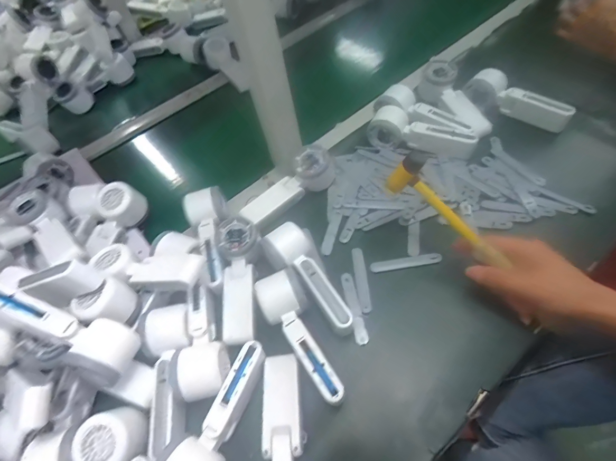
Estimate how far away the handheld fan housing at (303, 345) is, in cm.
41.8
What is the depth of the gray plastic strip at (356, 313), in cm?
45.6
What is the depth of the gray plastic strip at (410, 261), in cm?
48.3
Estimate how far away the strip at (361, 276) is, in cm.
47.8
